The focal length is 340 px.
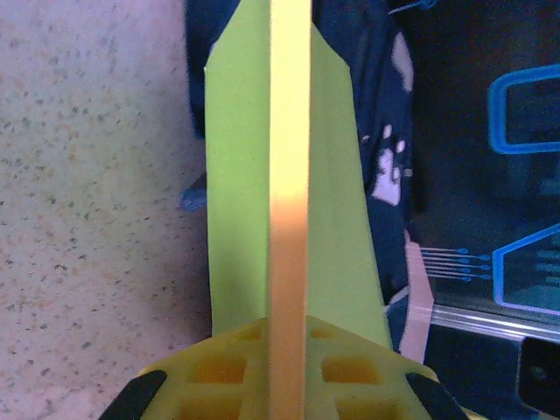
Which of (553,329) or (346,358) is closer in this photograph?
(346,358)

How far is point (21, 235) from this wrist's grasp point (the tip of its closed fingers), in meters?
0.125

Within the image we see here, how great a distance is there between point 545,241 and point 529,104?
0.963 ft

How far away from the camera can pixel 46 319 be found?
152 millimetres

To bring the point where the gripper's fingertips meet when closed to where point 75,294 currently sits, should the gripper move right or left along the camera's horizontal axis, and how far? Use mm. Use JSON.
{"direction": "left", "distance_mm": 99}

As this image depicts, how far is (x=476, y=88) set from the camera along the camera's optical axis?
1.447ft

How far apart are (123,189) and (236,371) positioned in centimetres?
14.0

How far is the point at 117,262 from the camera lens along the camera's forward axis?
0.588 ft

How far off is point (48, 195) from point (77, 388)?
94mm

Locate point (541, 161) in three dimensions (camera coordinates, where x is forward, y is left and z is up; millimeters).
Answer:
(484, -375, 69)

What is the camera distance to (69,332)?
0.527 ft

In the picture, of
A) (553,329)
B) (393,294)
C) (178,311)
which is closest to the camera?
(178,311)

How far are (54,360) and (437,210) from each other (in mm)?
633

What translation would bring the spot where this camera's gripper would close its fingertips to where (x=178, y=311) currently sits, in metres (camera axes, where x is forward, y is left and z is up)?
(0.119, 0.065, -0.029)

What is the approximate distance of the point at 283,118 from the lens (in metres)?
0.047

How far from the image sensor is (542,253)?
0.620m

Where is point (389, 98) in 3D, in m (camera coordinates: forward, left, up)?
(0.357, -0.116, 0.117)

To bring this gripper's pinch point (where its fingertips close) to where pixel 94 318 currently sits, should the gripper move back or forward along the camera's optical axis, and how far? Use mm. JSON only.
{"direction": "forward", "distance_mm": 77}

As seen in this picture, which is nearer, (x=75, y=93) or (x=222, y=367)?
(x=222, y=367)

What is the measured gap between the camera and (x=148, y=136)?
0.192 meters

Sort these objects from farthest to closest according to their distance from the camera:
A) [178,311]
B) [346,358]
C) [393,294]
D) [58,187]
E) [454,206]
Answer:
[454,206]
[393,294]
[178,311]
[58,187]
[346,358]

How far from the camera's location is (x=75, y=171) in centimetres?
16.1

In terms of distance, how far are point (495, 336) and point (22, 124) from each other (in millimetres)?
1010

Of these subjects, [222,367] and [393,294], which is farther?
[393,294]

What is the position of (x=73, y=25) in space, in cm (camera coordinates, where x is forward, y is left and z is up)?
(15.7, 9.6, 8.6)

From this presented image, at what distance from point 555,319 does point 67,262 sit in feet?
3.168

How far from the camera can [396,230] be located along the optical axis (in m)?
0.394
